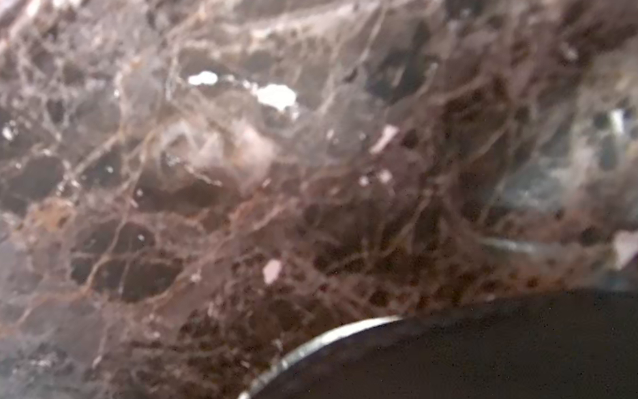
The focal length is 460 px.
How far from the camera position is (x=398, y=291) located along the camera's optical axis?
8.4 cm

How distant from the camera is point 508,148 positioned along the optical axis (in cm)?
8.4

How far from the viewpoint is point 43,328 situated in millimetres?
71

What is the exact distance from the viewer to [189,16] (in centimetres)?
6.8

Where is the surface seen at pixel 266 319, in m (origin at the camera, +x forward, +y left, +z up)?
(0.079, 0.010, -0.020)

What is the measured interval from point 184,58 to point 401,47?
3.3 centimetres

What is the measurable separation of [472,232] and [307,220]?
2.7 cm

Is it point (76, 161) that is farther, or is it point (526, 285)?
point (526, 285)

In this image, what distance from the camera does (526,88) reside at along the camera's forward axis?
82mm

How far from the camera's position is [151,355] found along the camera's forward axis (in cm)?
7.6

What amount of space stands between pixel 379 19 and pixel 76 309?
0.215 feet

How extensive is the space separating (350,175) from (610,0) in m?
0.04

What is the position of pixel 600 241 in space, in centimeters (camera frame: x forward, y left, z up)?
(9.0, -4.4, -0.7)

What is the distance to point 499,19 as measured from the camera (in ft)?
0.26

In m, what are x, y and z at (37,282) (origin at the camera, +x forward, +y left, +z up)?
(0.070, 0.048, -0.013)

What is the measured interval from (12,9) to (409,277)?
75mm

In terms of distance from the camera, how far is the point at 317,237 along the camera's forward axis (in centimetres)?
7.9

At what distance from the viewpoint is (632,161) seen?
8.8cm
